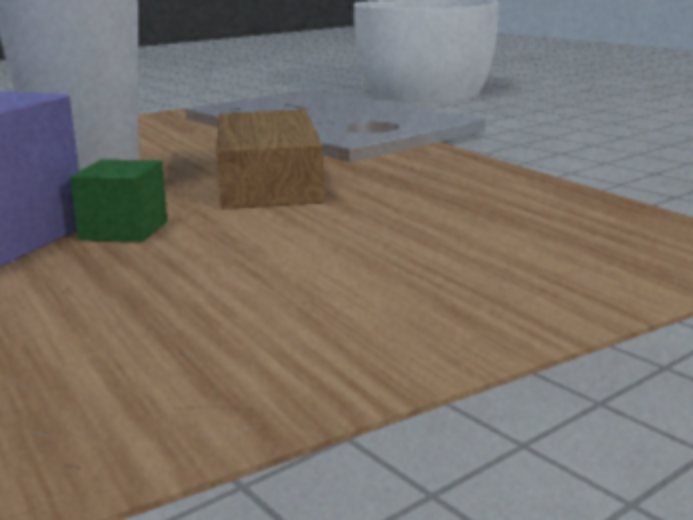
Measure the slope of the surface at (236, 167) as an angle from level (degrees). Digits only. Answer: 90
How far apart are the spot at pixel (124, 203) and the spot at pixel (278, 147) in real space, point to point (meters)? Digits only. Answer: 0.08
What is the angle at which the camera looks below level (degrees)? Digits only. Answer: 21
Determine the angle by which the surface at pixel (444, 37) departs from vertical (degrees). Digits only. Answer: 3
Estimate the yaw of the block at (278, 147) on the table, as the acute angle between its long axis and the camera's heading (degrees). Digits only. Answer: 7
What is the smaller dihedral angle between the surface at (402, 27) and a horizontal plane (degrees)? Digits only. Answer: 89
